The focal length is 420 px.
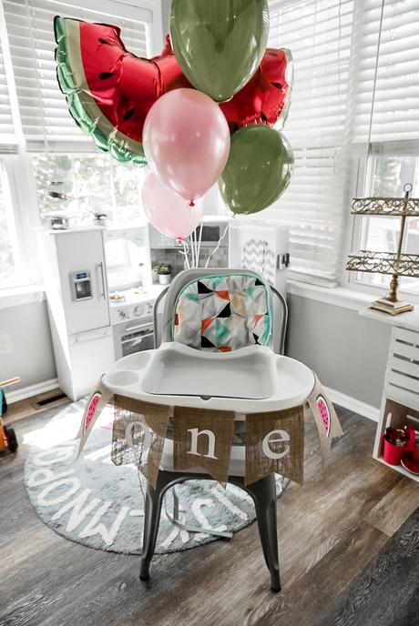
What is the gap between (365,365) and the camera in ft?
8.36

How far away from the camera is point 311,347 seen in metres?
2.86

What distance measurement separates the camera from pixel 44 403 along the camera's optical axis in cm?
280

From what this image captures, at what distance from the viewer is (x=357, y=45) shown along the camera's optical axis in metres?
2.29

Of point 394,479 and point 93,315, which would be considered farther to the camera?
point 93,315

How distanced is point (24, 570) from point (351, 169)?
258 cm

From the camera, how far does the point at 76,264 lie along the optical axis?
8.38 feet

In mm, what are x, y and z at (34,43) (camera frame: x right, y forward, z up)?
(-1052, 2521, 1620)

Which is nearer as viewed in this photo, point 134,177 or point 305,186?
point 305,186

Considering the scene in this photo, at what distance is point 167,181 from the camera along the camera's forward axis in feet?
4.27

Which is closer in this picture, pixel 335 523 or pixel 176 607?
pixel 176 607

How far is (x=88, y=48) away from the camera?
4.38 feet

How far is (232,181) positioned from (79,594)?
1.59 meters

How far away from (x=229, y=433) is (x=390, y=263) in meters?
1.39

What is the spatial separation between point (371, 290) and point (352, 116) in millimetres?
1018

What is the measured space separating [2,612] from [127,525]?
52cm

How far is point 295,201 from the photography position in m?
2.82

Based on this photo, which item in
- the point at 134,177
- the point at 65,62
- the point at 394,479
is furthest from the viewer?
the point at 134,177

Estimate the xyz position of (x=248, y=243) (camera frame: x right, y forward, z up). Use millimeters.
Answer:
(259, 2816, 467)

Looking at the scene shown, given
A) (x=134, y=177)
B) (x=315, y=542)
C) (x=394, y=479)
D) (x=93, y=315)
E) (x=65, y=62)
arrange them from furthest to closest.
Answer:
(x=134, y=177), (x=93, y=315), (x=394, y=479), (x=315, y=542), (x=65, y=62)

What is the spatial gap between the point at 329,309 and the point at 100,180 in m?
1.88

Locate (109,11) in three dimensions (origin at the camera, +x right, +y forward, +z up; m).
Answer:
(-0.67, 2.80, 2.01)

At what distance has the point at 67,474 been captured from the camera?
213 centimetres
